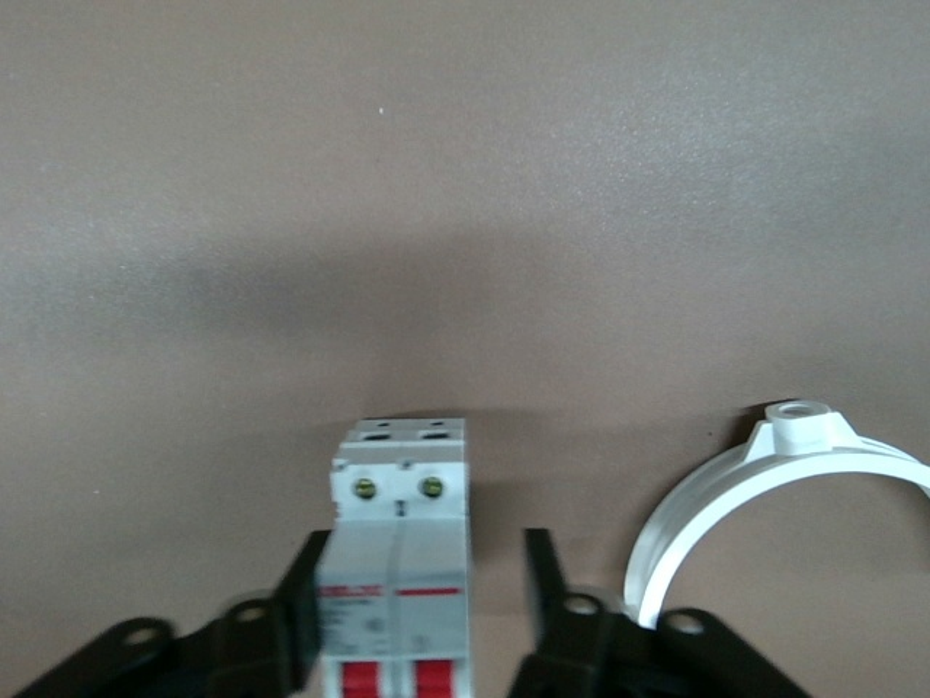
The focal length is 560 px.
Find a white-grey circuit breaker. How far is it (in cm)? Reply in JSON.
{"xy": [397, 560], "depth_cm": 13.7}
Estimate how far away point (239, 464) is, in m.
0.196
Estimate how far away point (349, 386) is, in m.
0.188
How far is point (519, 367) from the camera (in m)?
0.185
